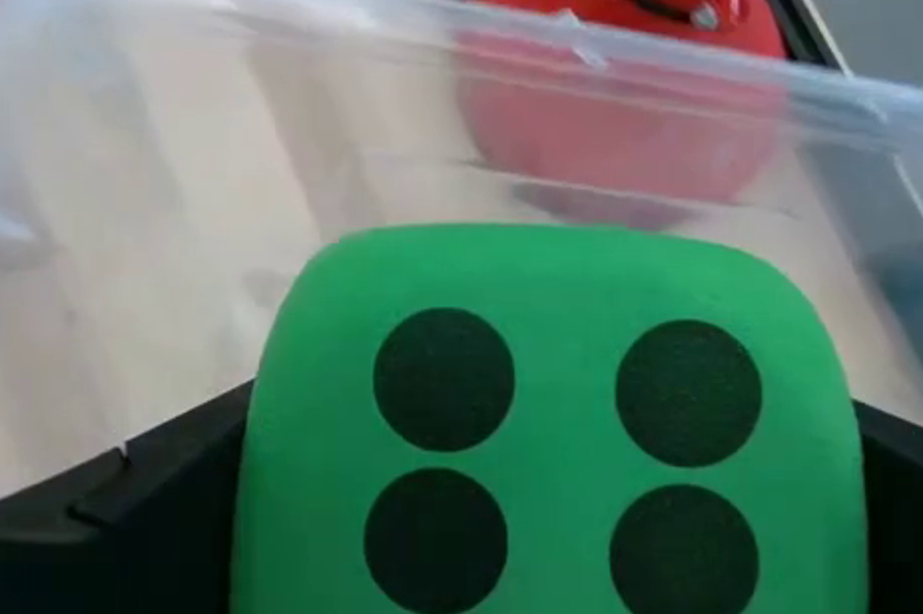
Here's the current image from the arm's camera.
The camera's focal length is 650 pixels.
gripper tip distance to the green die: 39 mm
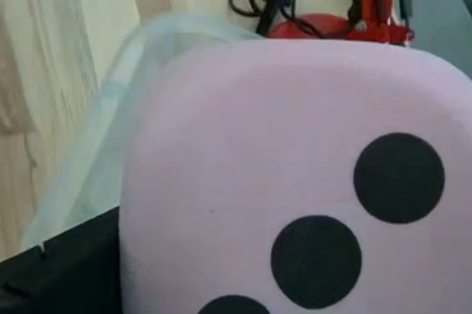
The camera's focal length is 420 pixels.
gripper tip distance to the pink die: 36 mm
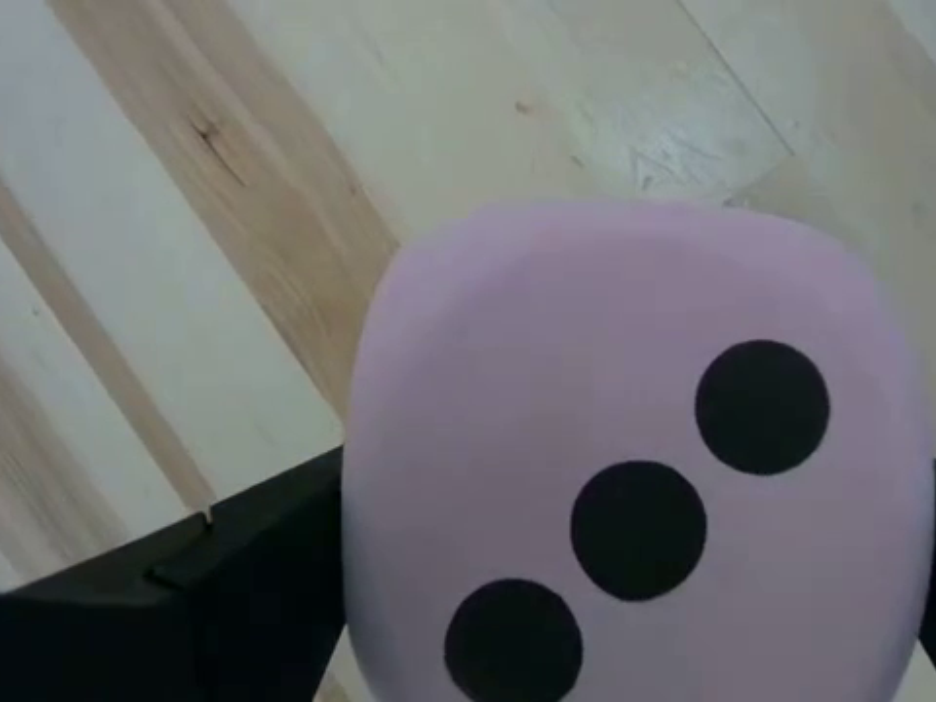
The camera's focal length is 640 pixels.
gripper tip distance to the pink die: 33 mm
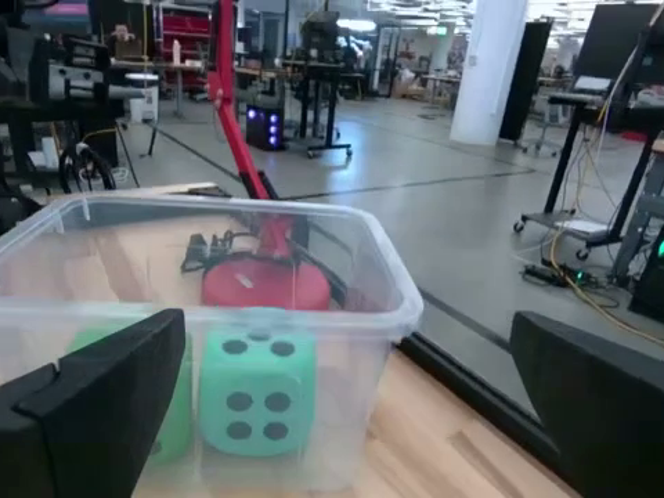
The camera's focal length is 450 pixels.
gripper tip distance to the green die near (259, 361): 145 mm
